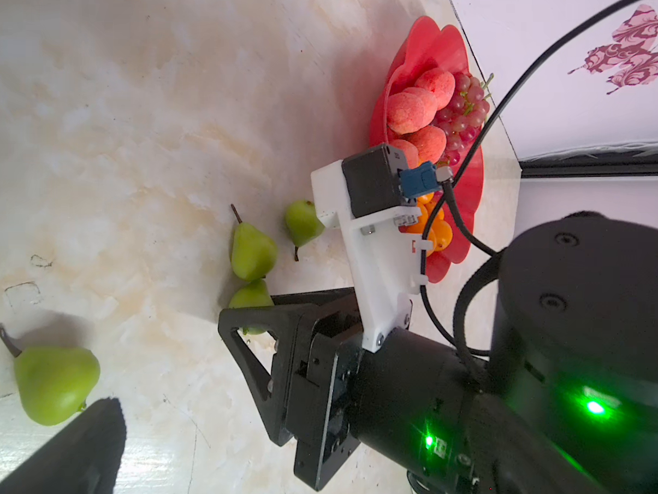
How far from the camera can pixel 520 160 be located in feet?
3.073

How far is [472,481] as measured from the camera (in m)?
0.162

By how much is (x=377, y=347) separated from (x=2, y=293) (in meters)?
0.171

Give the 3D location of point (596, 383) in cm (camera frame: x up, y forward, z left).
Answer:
(-3.1, 10.0, -6.5)

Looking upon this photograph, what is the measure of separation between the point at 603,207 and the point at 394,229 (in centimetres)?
85.1

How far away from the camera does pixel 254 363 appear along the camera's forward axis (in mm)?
219

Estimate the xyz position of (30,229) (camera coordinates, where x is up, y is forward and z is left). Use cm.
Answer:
(0.8, 15.5, 13.8)

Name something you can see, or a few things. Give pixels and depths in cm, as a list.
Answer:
- lone pear (56, 384): 14.9 cm

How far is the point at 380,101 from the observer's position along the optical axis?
1.005ft

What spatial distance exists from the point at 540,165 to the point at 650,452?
937 mm

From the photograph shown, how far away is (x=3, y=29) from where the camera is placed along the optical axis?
13.7 centimetres

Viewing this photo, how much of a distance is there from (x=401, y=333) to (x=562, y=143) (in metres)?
0.852

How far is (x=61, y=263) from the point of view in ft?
0.546

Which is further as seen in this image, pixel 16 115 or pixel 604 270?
pixel 16 115

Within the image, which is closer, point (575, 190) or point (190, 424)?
point (190, 424)

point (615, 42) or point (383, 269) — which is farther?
point (615, 42)

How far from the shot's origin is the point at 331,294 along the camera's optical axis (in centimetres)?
23.6

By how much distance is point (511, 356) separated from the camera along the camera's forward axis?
12.5cm
